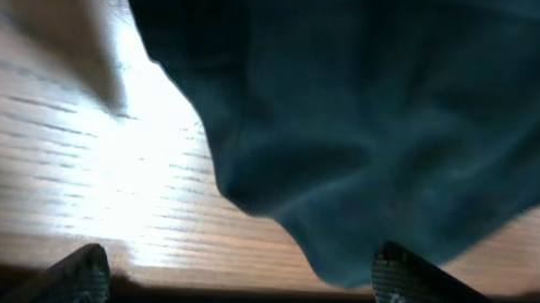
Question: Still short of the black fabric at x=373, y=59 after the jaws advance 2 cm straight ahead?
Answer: Yes

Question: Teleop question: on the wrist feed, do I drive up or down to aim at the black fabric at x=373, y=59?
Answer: up

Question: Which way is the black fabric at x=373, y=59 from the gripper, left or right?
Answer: right

